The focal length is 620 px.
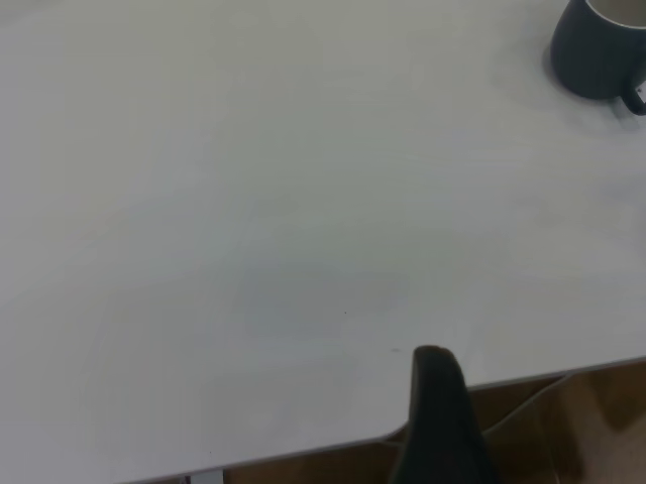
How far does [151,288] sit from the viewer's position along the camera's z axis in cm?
49.4

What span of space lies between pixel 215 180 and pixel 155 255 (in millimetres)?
84

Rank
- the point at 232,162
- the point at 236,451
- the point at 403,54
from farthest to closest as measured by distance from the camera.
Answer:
the point at 403,54, the point at 232,162, the point at 236,451

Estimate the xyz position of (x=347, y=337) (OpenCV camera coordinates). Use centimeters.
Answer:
(1.4, 6.8, 47.4)

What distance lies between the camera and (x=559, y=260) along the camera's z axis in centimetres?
50.0

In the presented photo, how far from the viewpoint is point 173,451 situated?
1.441 ft

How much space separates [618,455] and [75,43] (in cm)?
117.1

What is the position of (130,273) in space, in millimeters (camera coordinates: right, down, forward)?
(-160, 20, 501)

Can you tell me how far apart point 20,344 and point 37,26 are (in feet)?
1.10

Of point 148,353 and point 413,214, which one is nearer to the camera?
point 148,353

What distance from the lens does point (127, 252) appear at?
0.51m

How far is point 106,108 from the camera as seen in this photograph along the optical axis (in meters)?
0.58

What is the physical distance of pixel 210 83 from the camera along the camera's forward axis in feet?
1.93

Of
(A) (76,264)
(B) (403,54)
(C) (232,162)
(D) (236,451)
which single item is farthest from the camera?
(B) (403,54)

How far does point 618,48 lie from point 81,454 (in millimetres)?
522

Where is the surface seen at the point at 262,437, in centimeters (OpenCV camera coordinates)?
(-4.8, 13.4, 44.2)

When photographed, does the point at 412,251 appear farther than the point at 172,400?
Yes

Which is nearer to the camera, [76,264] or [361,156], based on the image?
[76,264]

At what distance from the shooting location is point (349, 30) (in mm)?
615

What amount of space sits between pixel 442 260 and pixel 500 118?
0.16 metres

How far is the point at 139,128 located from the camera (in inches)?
22.24

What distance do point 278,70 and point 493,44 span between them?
0.21 meters

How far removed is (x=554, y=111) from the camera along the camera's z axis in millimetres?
567
